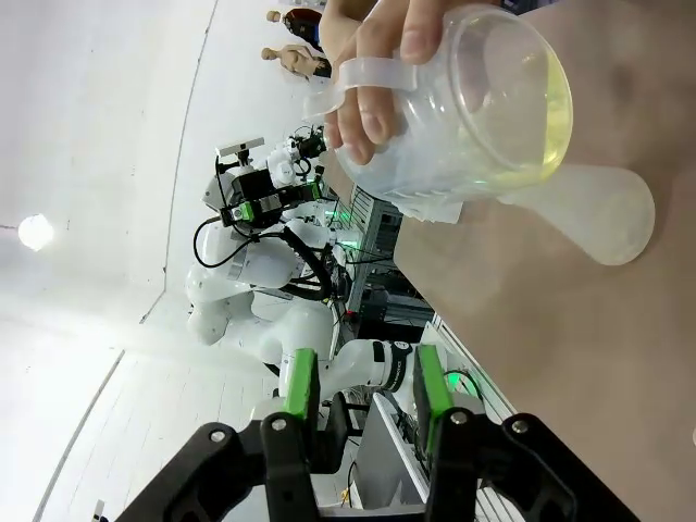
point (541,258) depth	0.48 m.
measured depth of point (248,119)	4.14 m.
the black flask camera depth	Not in frame.
